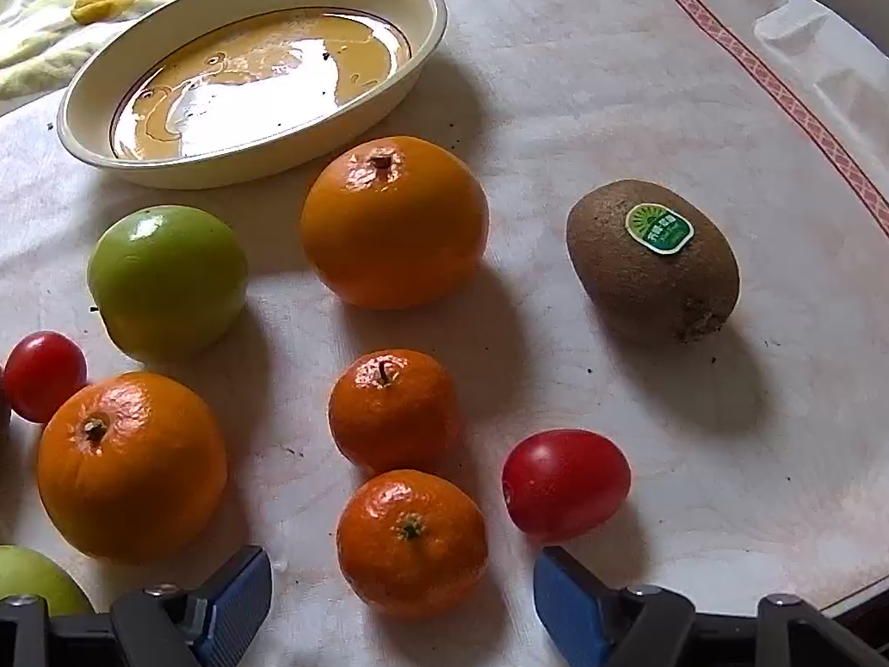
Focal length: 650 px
Planning a pinch grasp: is the red tomato located at (x=567, y=481) narrower than the 2 inches finger gap? True or false? True.
How far off is the sticker located at (x=653, y=225) from the red tomato located at (x=567, y=481)? (in inches) Round it. Write numbers in words. Three inches.
